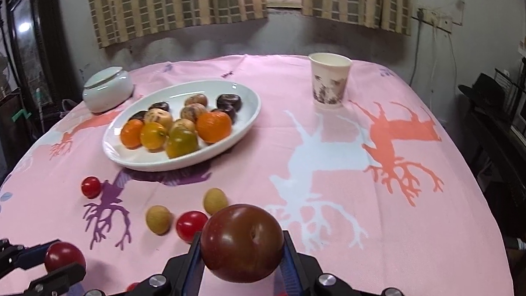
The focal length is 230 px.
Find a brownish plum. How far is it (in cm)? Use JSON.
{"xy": [242, 244], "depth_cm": 9.4}
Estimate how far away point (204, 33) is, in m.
0.92
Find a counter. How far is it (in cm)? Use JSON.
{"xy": [412, 234], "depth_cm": 17.3}
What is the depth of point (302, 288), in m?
0.07
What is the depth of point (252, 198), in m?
0.24
